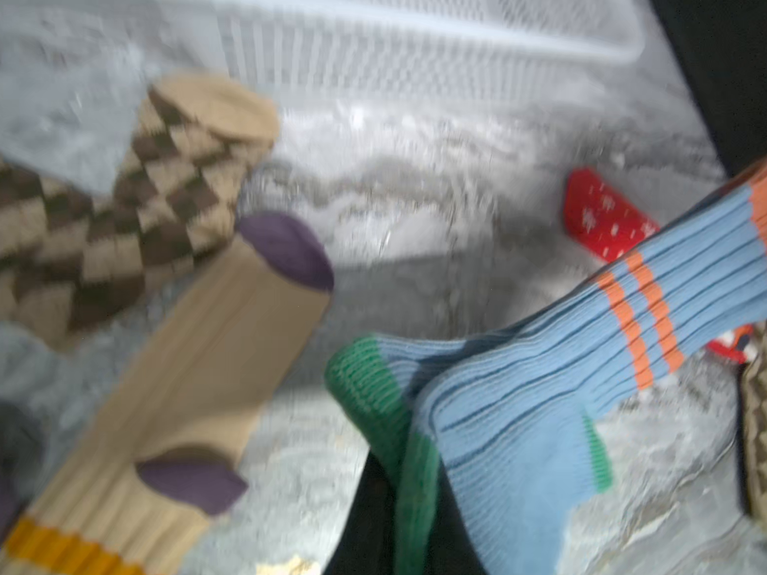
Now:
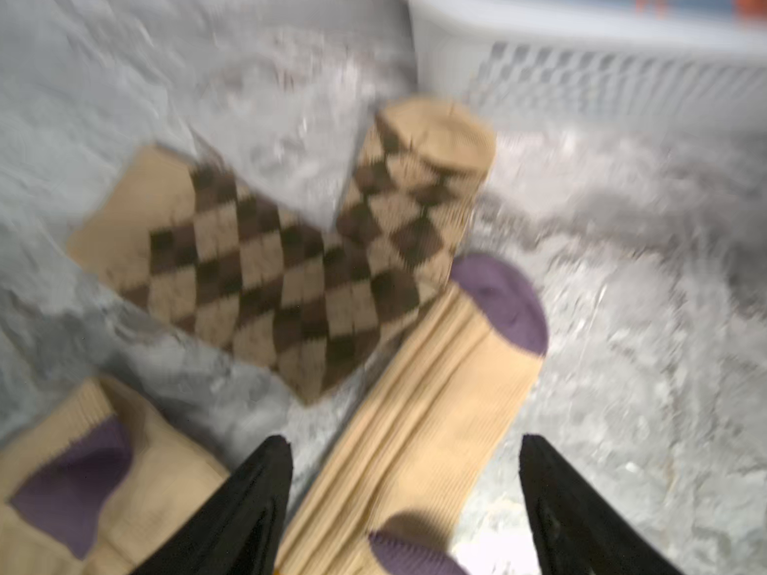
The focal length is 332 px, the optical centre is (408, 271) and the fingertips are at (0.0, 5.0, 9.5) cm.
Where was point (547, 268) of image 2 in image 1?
[337, 221]
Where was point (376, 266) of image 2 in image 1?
[146, 222]
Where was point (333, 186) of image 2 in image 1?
[112, 156]
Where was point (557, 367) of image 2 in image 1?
[346, 301]
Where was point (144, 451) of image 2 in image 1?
out of view
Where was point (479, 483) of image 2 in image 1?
[269, 406]
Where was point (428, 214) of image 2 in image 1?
[203, 174]
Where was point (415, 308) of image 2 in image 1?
[188, 255]
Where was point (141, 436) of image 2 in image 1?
out of view
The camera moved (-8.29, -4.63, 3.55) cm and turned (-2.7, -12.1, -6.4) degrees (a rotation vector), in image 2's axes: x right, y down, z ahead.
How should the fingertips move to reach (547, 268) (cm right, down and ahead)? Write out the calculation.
Match in image 1: (337, 221)
Lens distortion: small
Corrected for the turn = (337, 221) rotated by (2.7, 12.1, 6.4) degrees = (415, 202)
Disparity in x = 415 - 547 = -132 px
Pixels from centre = 415 - 408 = 7 px
Depth = (focal length × move right - pixels from centre × move ahead) / disparity = (332 × (-8.29) - 7 × 3.55) / (-132) = (-2752.28 - 24.85) / (-132) = -2777.13 / (-132) = 21.0 cm
Right of the camera = (x - centre x) × depth / focal length = (547 - 408) × 21.0 / 332 = 8.8 cm
Down from the camera = (y - centre y) × depth / focal length = (268 - 271) × 21.0 / 332 = -0.2 cm
From the fingertips = (right, down, depth) - fingertips = (8.8, -0.2, 21.0) - (0.0, 5.0, 9.5) = (8.8, -5.2, 11.5) cm
Would the fingertips close on that exact spot? no
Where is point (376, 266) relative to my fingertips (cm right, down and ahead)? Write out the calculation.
Match in image 1: (146, 222)
Lens distortion: small
Corrected for the turn = (146, 222) rotated by (2.7, 12.1, 6.4) degrees = (250, 191)
Disparity in x = 250 - 376 = -126 px
Pixels from centre = 250 - 408 = -158 px
Depth = (focal length × move right - pixels from centre × move ahead) / disparity = (332 × (-8.29) - (-158) × 3.55) / (-126) = (-2752.28 - (-560.9)) / (-126) = -2191.38 / (-126) = 17.4 cm
Right of the camera = (x - centre x) × depth / focal length = (376 - 408) × 17.4 / 332 = -1.7 cm
Down from the camera = (y - centre y) × depth / focal length = (266 - 271) × 17.4 / 332 = -0.3 cm
From the fingertips = (right, down, depth) - fingertips = (-1.7, -0.3, 17.4) - (0.0, 5.0, 9.5) = (-1.7, -5.3, 7.9) cm
Would the fingertips close on that exact spot? no
